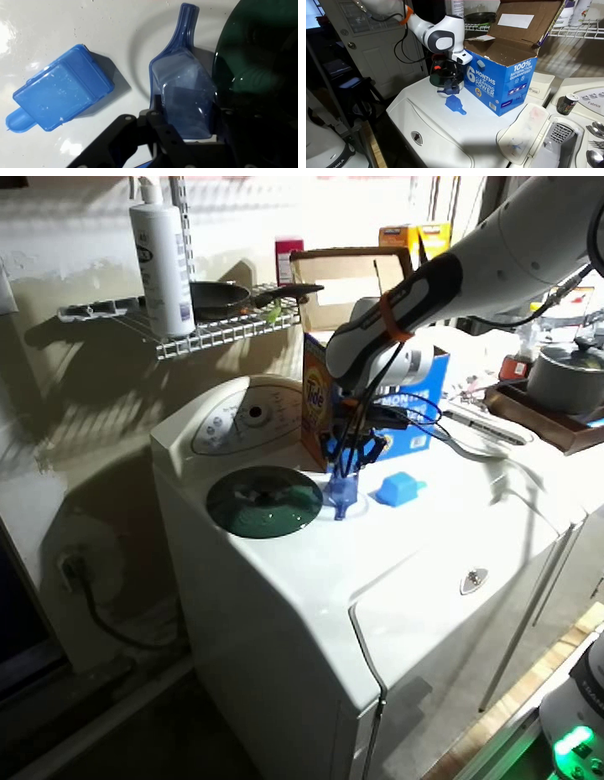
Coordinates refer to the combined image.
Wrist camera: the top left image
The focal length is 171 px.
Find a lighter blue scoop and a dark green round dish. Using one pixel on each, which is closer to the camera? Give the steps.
Lighter blue scoop: pixel (63, 90), depth ~ 14.7 cm
Dark green round dish: pixel (249, 29), depth ~ 18.6 cm
Depths: 14.7 < 18.6
Answer: lighter blue scoop
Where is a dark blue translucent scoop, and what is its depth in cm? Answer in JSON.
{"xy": [181, 77], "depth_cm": 14.9}
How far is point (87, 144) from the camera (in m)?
0.213
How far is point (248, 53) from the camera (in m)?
0.191
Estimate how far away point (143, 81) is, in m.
0.200
